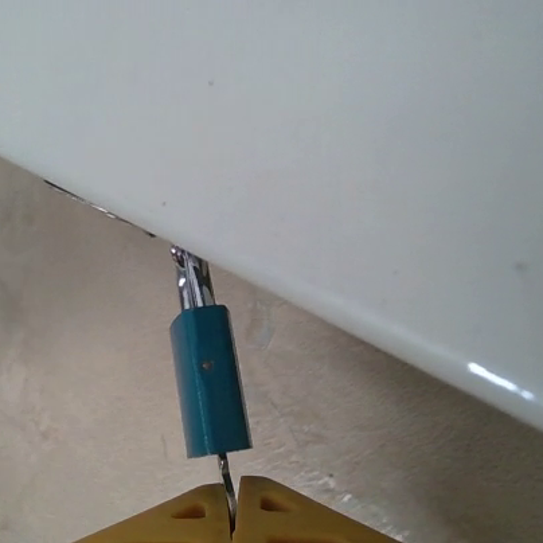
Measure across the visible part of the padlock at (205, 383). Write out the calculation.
True size: about 1.0 cm
Edge pixels: (178, 387), (239, 379)
Size in the image = sqrt((239 - 178)^2 + (387 - 379)^2) = 62 px
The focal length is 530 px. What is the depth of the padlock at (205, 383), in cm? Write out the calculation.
Distance = focal length * true size / size in the image = 530 * 1.0 / 62 = 8.5 cm
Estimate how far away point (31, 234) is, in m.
0.23
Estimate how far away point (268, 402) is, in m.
0.14
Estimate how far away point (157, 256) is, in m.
0.18
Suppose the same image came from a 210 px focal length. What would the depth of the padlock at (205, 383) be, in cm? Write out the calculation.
Distance = focal length * true size / size in the image = 210 * 1.0 / 62 = 3.4 cm
